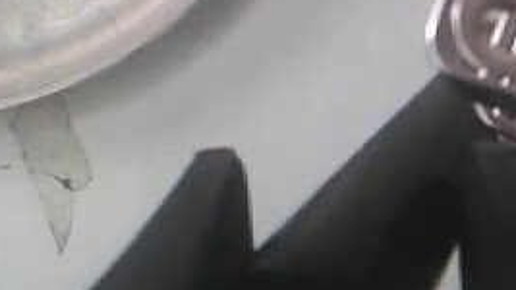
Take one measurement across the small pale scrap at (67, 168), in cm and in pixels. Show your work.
Actual span ≈ 2.0 cm
Edges: (33, 182), (88, 161)
Span in the image = sqrt((88 - 33)^2 + (182 - 161)^2) = 59 px
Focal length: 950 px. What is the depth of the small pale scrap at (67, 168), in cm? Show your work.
Distance = focal length * actual span / span in the image = 950 * 2.0 / 59 = 32.2 cm
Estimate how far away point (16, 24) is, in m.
0.331
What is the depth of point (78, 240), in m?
0.307
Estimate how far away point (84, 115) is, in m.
0.318
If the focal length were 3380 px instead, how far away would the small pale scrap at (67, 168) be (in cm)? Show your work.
Distance = focal length * actual span / span in the image = 3380 * 2.0 / 59 = 114.6 cm
